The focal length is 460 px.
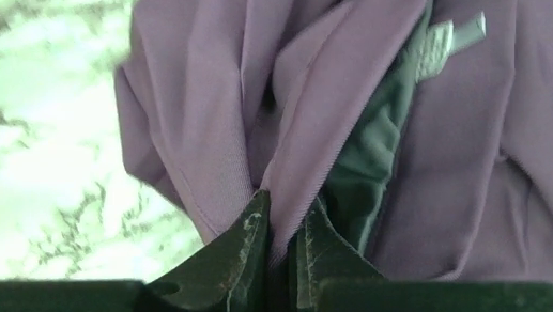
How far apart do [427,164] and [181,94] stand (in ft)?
0.431

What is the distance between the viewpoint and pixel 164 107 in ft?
0.813

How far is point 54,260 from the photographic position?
0.299m

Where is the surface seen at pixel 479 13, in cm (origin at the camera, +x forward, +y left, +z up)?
(21.0, -9.6, 6.7)

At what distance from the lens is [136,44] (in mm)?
275

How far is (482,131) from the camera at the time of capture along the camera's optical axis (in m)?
0.217

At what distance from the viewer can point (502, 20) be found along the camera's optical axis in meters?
0.210

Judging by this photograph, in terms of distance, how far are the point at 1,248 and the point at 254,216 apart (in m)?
0.248

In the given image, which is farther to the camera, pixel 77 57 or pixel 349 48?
pixel 77 57

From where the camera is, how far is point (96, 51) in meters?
0.304

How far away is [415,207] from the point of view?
0.722 feet

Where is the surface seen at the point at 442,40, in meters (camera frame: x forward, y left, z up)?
(0.207, -0.077, 0.054)

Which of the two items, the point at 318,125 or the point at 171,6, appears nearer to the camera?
the point at 318,125

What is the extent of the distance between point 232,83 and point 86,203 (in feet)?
0.466

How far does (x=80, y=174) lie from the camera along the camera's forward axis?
301mm

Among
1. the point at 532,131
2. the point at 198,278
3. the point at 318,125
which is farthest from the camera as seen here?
the point at 532,131

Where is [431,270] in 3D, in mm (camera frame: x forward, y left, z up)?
(220, -75, -55)

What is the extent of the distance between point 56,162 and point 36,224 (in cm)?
4.0

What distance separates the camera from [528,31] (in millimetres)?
249

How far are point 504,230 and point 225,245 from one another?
20.4 centimetres

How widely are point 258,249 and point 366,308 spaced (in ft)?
0.215

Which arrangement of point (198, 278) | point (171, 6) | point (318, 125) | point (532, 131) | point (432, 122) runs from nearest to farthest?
point (198, 278) < point (318, 125) < point (432, 122) < point (532, 131) < point (171, 6)

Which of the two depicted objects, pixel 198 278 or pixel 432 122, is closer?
pixel 198 278
